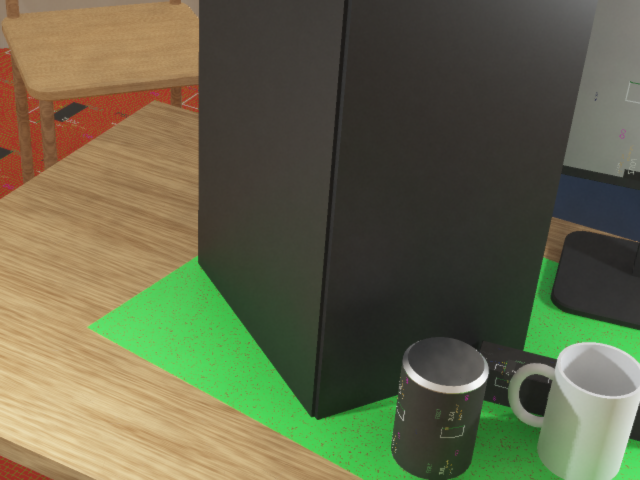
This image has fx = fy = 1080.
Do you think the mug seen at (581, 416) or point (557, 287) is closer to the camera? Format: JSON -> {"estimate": "mug seen at (581, 416)"}
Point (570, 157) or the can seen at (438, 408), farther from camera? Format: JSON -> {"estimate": "point (570, 157)"}
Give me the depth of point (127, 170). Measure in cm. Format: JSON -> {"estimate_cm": 138.4}
